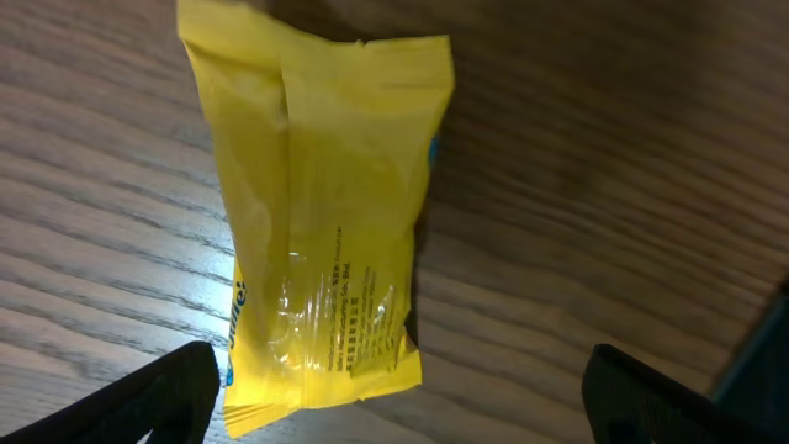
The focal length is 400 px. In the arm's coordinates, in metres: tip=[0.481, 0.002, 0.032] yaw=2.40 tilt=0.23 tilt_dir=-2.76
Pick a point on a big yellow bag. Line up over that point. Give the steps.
Big yellow bag: pixel (324, 109)
Spot straight below the gripper: (389, 337)
Error right in the image ≈ -0.015 m
Error up in the image ≈ 0.059 m
Image right, in the arm's axes = (cos(yaw), sin(yaw)) = (cos(2.40), sin(2.40)) = (-0.737, 0.675)
Image up, in the arm's axes = (-sin(yaw), cos(yaw)) = (-0.675, -0.737)
Move = error right × image right + error up × image up = -0.015 × (-0.737, 0.675) + 0.059 × (-0.675, -0.737) = (-0.029, -0.054) m
Goal = tip + move = (0.481, 0.002) + (-0.029, -0.054) = (0.452, -0.052) m
Distance to move = √((-0.029)² + (-0.054)²) = 0.061 m
Lined up before moving (within 0.02 m)? 0.061 ≥ 0.02, so no
